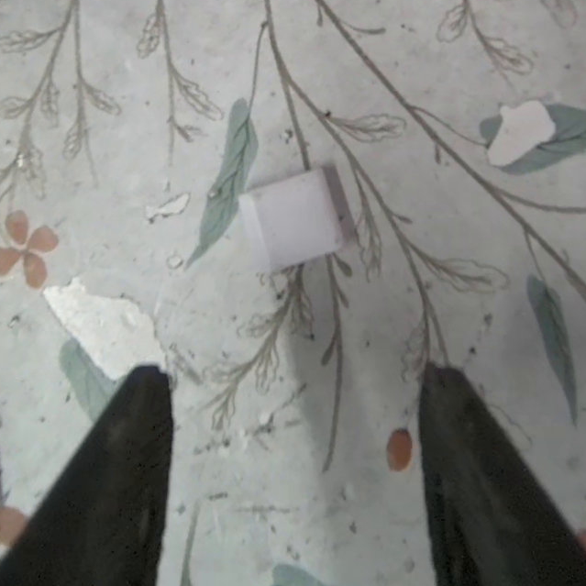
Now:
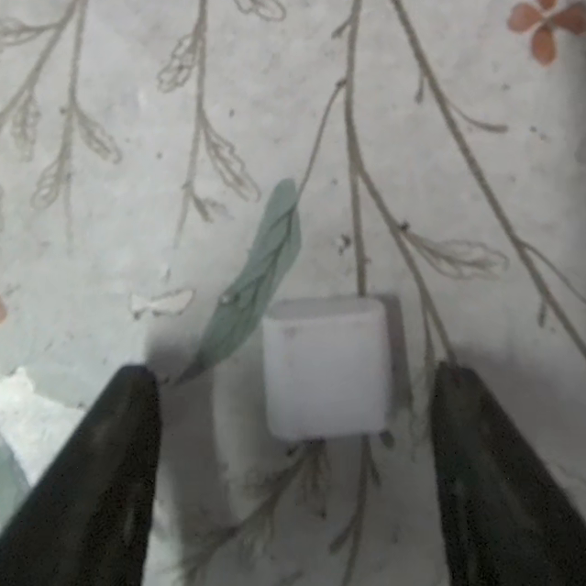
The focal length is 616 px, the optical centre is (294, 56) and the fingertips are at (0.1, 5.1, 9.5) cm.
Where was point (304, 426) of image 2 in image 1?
[283, 261]
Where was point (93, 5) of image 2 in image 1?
[84, 9]
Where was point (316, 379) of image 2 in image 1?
[281, 226]
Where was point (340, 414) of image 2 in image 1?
[307, 249]
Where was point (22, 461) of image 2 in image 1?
[86, 348]
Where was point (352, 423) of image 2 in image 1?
[317, 251]
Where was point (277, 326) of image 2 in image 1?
[249, 197]
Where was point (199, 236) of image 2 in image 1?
[185, 153]
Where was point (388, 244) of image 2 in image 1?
[319, 129]
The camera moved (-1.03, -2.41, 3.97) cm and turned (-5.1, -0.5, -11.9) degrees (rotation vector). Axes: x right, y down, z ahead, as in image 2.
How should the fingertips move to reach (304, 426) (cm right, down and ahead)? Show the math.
Same point in image 1: (283, 261)
Lens distortion: small
Without the rotation = (283, 261) rotated by (5.1, 0.5, 11.9) degrees = (253, 196)
Shift in y = 196 − 426 = -230 px
Pixels from centre = 196 − 56 = 140 px
Depth = (focal length × move down − pixels from centre × move ahead) ÷ shift = (616 × (-2.41) − 140 × 3.97) ÷ (-230) = (-1484.56 − 555.8) ÷ (-230) = -2040.36 ÷ (-230) = 8.9 cm
Right of the camera ≈ 0.2 cm
Down from the camera ≈ 5.0 cm
From the fingertips = (right, down, depth) − fingertips = (0.2, 5.0, 8.9) − (0.1, 5.1, 9.5) = (0.1, -0.1, -0.6) cm
Between the fingers? yes
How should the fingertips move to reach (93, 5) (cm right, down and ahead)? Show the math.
Same point in image 1: (84, 9)
Lens distortion: small
Without the rotation = (84, 9) rotated by (5.1, 0.5, 11.9) degrees = (107, -89)
Shift in y = -89 − 5 = -94 px
Pixels from centre = -89 − 56 = -145 px
Depth = (focal length × move down − pixels from centre × move ahead) ÷ shift = (616 × (-2.41) − (-145) × 3.97) ÷ (-94) = (-1484.56 − (-575.65)) ÷ (-94) = -908.91 ÷ (-94) = 9.7 cm
Right of the camera = (x − centre x) × depth ÷ focal length = (93 − 294) × 9.7 ÷ 616 = -3.2 cm
Down from the camera = (y − centre y) × depth ÷ focal length = (5 − 56) × 9.7 ÷ 616 = -0.8 cm
From the fingertips = (right, down, depth) − fingertips = (-3.2, -0.8, 9.7) − (0.1, 5.1, 9.5) = (-3.3, -5.9, 0.2) cm
Between the fingers? no
